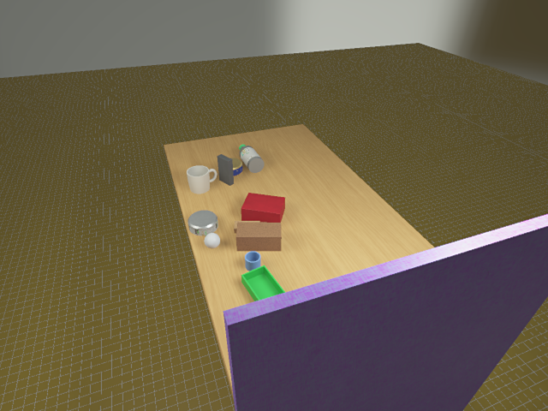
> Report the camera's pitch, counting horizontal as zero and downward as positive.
37 degrees
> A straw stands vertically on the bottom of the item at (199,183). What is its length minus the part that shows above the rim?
6.3 cm
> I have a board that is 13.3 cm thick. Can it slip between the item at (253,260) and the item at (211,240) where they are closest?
nope
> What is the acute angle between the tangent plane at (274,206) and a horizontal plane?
0 degrees
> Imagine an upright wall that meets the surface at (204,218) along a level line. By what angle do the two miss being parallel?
90 degrees
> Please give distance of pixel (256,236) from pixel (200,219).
19.0 cm
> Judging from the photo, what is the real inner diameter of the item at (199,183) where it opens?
6.7 cm
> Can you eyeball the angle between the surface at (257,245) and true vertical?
0 degrees
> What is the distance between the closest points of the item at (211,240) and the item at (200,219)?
2.6 cm
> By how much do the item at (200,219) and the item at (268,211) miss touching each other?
7.1 cm
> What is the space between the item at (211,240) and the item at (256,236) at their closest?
4.7 cm
